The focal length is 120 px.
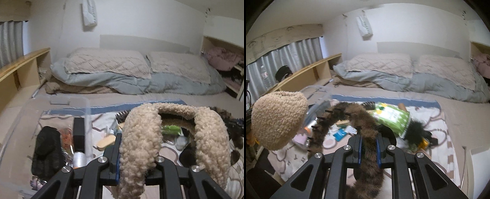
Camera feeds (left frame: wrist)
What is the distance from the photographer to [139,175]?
0.205 feet

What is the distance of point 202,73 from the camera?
0.979 meters

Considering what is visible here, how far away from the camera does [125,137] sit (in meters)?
0.087

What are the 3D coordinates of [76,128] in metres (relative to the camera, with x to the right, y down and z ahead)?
(-0.157, 0.098, 0.377)

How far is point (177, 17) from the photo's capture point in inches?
41.96

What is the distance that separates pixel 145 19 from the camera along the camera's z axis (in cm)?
106.1

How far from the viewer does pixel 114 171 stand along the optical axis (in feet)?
0.227

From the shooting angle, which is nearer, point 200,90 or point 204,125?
point 204,125

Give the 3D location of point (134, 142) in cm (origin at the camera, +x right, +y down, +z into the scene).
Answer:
(0.9, 3.0, 7.8)

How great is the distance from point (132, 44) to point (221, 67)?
1.123 metres

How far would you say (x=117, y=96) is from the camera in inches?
33.84

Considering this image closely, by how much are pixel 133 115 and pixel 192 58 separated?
1305 mm

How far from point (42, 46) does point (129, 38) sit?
0.973 meters

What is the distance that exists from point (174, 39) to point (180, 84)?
0.692 meters

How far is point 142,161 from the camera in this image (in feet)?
0.219

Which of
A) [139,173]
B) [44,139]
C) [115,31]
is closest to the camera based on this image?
[139,173]

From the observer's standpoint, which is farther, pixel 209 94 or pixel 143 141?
pixel 209 94

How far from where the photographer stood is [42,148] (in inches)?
12.03

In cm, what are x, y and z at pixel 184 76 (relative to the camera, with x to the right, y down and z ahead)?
(58.9, -22.5, 98.9)

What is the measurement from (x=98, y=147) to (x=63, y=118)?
26.1 centimetres

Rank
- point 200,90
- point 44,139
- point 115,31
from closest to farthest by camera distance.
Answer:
point 44,139 < point 200,90 < point 115,31

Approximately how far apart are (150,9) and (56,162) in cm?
147.0
